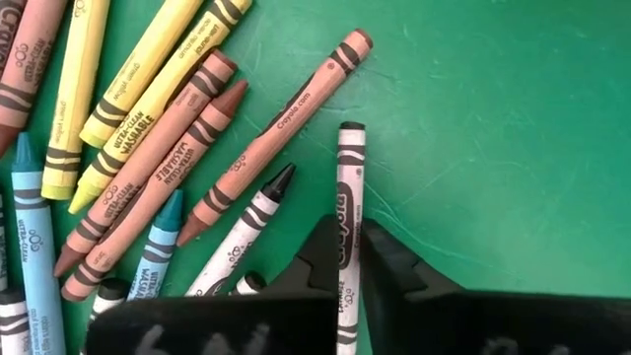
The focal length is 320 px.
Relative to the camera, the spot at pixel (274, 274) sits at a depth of 12 cm.
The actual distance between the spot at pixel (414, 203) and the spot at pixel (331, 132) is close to 4 cm.
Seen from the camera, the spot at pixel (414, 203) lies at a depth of 12 cm.
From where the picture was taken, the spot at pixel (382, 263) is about 8 cm away.
